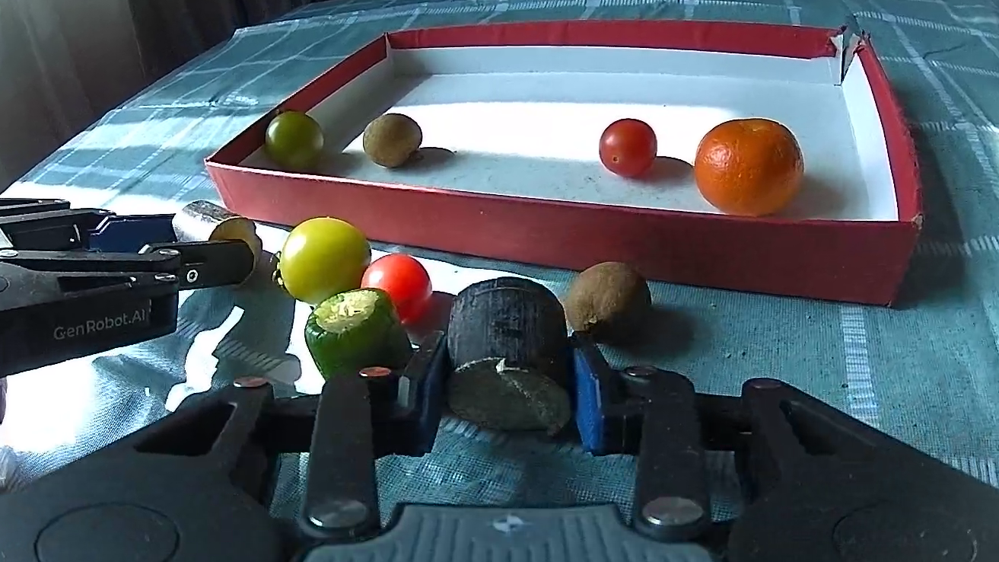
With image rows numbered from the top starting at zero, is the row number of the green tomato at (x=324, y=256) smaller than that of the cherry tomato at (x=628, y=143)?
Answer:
No.
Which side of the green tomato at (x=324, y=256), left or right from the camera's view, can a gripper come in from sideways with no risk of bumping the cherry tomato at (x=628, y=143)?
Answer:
Left.
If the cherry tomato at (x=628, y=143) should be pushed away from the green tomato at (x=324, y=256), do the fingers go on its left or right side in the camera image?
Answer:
Left.
